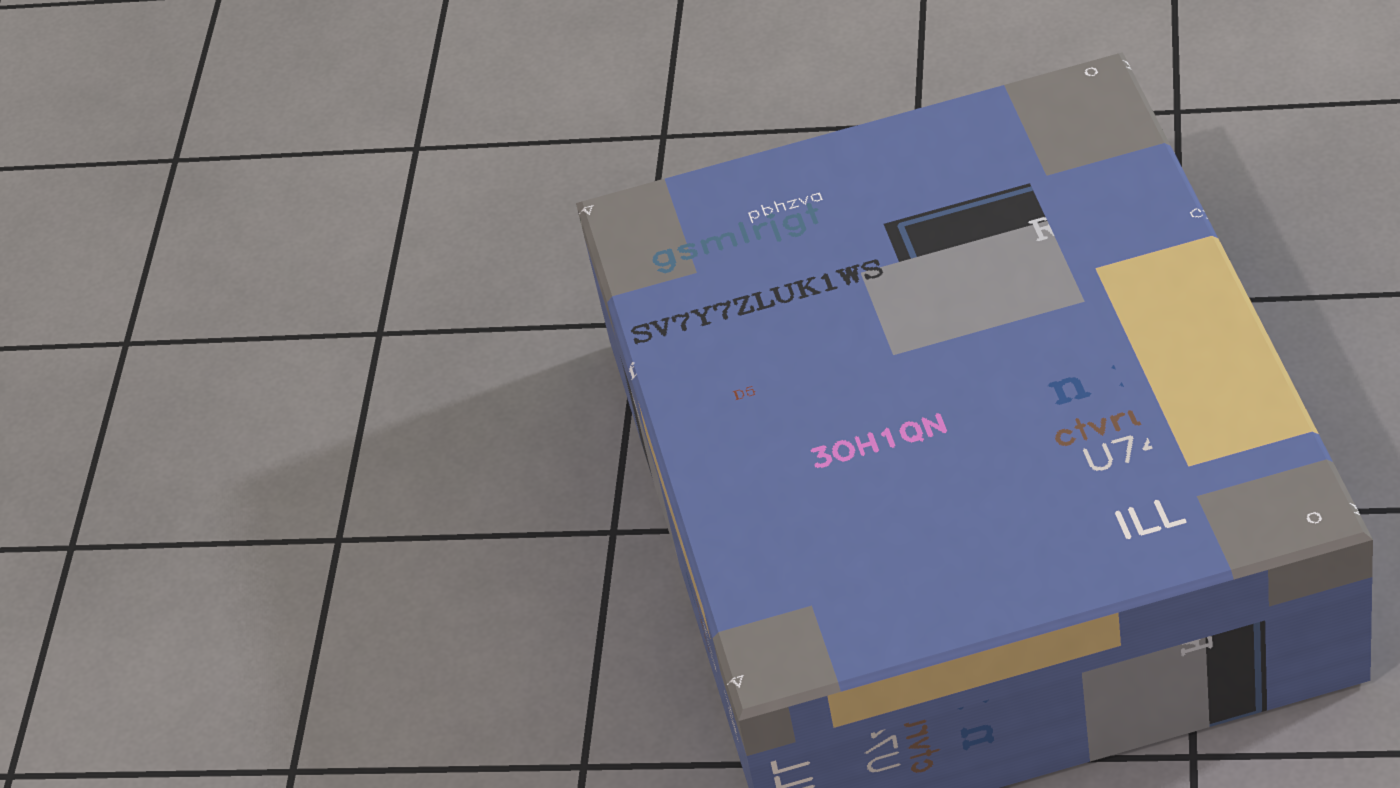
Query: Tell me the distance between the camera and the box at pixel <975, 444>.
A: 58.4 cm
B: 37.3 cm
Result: B
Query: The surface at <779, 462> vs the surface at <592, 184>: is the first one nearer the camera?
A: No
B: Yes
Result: B
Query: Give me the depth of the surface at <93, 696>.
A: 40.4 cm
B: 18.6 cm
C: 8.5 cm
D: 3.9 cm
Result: A
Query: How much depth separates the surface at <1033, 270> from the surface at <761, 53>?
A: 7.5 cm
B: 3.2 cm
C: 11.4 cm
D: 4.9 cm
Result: A
